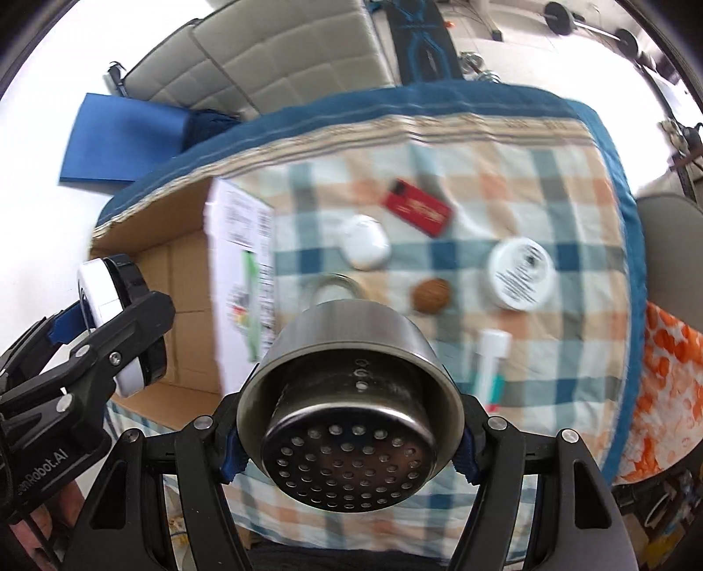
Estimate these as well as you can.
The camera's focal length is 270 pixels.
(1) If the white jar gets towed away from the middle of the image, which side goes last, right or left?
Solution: Left.
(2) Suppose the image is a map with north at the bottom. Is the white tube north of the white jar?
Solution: Yes.
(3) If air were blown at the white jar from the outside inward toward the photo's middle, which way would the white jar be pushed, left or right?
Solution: Left.
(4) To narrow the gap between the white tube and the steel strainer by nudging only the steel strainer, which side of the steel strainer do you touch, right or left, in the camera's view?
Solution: Left.
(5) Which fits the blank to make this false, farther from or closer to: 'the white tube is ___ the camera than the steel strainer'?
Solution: Closer to.
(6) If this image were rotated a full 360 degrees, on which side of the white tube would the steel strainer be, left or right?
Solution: Left.
